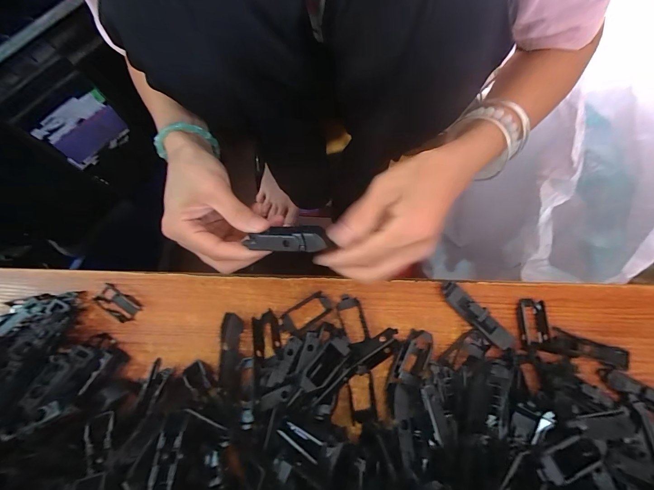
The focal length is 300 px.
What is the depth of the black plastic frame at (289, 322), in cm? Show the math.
Endpoints: (282, 332), (332, 301)
Real size ≈ 5.4 cm
Apparent size = √((332 − 282)² + (332 − 301)²) = 59 px
Depth = focal length × real size / apparent size = 300 × 5.4 / 59 = 27.5 cm
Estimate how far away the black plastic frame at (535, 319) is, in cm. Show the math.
Endpoints: (528, 298), (535, 343)
Real size ≈ 4.3 cm
Apparent size = √((535 − 528)² + (343 − 298)²) = 46 px
Depth = focal length × real size / apparent size = 300 × 4.3 / 46 = 28.0 cm
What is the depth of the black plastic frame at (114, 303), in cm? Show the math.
Endpoints: (100, 290), (135, 316)
Real size ≈ 3.9 cm
Apparent size = √((135 − 100)² + (316 − 290)²) = 44 px
Depth = focal length × real size / apparent size = 300 × 3.9 / 44 = 26.6 cm
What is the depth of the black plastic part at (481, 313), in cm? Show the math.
Endpoints: (441, 284), (513, 348)
Real size ≈ 8.8 cm
Apparent size = √((513 − 441)² + (348 − 284)²) = 96 px
Depth = focal length × real size / apparent size = 300 × 8.8 / 96 = 27.5 cm
